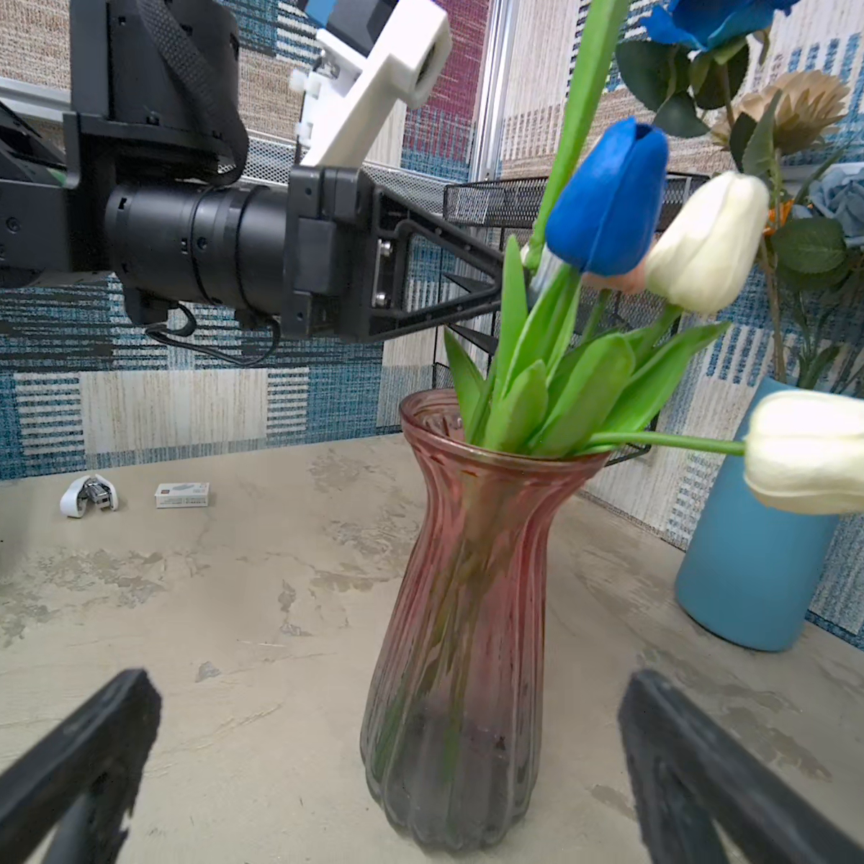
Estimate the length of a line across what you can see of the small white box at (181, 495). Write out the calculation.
Physical size ~ 5.7 cm
Opposite edges: (155, 496), (208, 494)
Size in pixels = sqrt((208 - 155)**2 + (496 - 494)**2) = 53 px
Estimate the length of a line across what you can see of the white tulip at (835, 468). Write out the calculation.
Physical size ~ 3.4 cm
Opposite edges: (833, 513), (840, 395)
Size in pixels = sqrt((840 - 833)**2 + (513 - 395)**2) = 118 px
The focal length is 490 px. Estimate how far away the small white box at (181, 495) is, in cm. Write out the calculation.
Depth = focal length * physical size / size in pixels = 490 * 5.7 / 53 = 52.7 cm
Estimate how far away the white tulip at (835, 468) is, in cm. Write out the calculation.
Depth = focal length * physical size / size in pixels = 490 * 3.4 / 118 = 14.1 cm
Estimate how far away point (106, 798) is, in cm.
8.2
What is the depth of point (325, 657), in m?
0.38
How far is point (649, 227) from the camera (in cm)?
15.8
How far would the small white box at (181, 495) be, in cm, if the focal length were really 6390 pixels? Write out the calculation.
Depth = focal length * physical size / size in pixels = 6390 * 5.7 / 53 = 687.2 cm
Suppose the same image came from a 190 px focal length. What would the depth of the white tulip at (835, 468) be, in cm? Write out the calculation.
Depth = focal length * physical size / size in pixels = 190 * 3.4 / 118 = 5.5 cm
